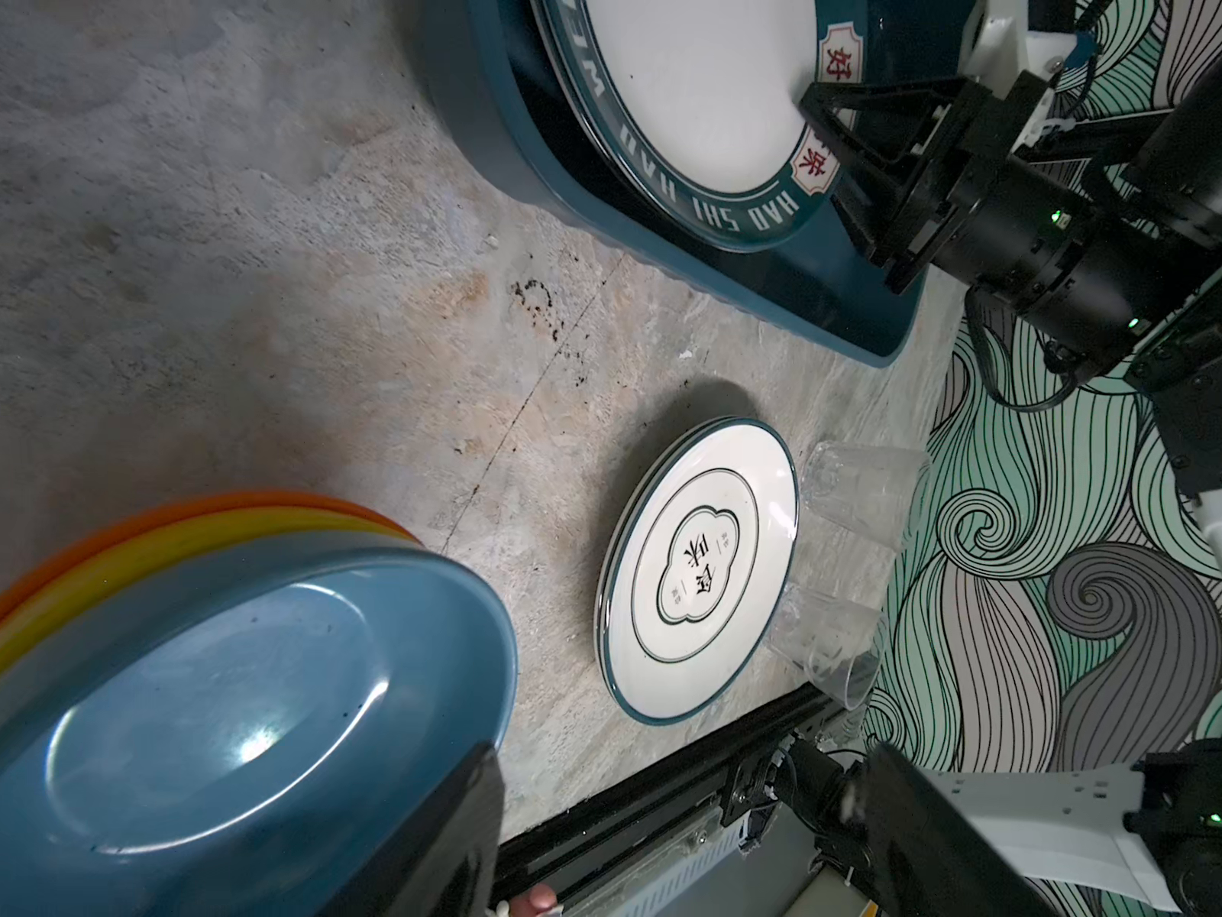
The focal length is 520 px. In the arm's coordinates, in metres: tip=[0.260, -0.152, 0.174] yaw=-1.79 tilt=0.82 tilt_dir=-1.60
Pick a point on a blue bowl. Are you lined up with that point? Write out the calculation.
Blue bowl: at (223, 733)
Spot straight below the gripper: (476, 603)
Gap right in the image ≈ -0.056 m
Gap up in the image ≈ -0.026 m
Image right, in the arm's axes = (cos(yaw), sin(yaw)) = (cos(-1.79), sin(-1.79)) = (-0.217, -0.976)
Image up, in the arm's axes = (-sin(yaw), cos(yaw)) = (0.976, -0.217)
Move = gap right × image right + gap up × image up = -0.056 × (-0.217, -0.976) + (-0.026) × (0.976, -0.217) = (-0.013, 0.060) m
New position = tip + move = (0.260, -0.152) + (-0.013, 0.060) = (0.247, -0.092) m
Distance to move = √((-0.013)² + 0.060²) = 0.061 m
Lined up (within 0.02 m)? 0.061 ≥ 0.02, so no
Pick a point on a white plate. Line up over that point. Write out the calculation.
White plate: at (702, 555)
Spot straight below the gripper: (476, 603)
Gap right in the image ≈ 0.194 m
Gap up in the image ≈ -0.089 m (as if seen from straight overhead; perspective puts the point's pixel above the landing spot)
Image right, in the arm's axes = (cos(yaw), sin(yaw)) = (cos(-1.79), sin(-1.79)) = (-0.217, -0.976)
Image up, in the arm's axes = (-sin(yaw), cos(yaw)) = (0.976, -0.217)
Move = gap right × image right + gap up × image up = 0.194 × (-0.217, -0.976) + (-0.089) × (0.976, -0.217) = (-0.129, -0.170) m
New position = tip + move = (0.260, -0.152) + (-0.129, -0.170) = (0.131, -0.322) m
Distance to move = √((-0.129)² + (-0.170)²) = 0.213 m
Lined up before moving (within 0.02 m)? 0.213 ≥ 0.02, so no
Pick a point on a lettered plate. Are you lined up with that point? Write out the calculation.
Lettered plate: at (686, 81)
Spot straight below the gripper: (476, 603)
Gap right in the image ≈ 0.146 m
Gap up in the image ≈ 0.160 m
Image right, in the arm's axes = (cos(yaw), sin(yaw)) = (cos(-1.79), sin(-1.79)) = (-0.217, -0.976)
Image up, in the arm's axes = (-sin(yaw), cos(yaw)) = (0.976, -0.217)
Move = gap right × image right + gap up × image up = 0.146 × (-0.217, -0.976) + 0.160 × (0.976, -0.217) = (0.124, -0.177) m
New position = tip + move = (0.260, -0.152) + (0.124, -0.177) = (0.384, -0.329) m
Distance to move = √(0.124² + (-0.177)²) = 0.216 m
Lined up (within 0.02 m)? 0.216 ≥ 0.02, so no
